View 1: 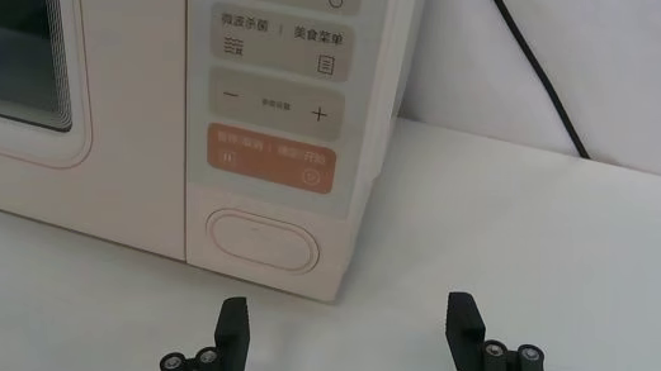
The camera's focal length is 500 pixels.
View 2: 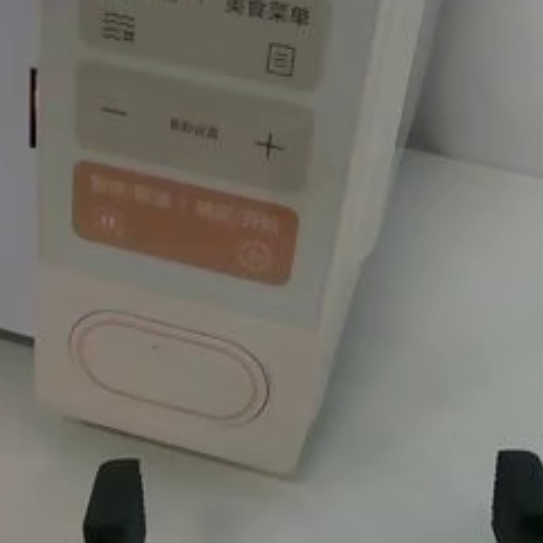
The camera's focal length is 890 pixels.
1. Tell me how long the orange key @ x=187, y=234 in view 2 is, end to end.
Approximately 5.9 cm.
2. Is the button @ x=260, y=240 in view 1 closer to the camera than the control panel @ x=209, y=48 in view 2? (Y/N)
N.
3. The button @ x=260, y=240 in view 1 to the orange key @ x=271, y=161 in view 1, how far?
Approximately 4.5 cm.
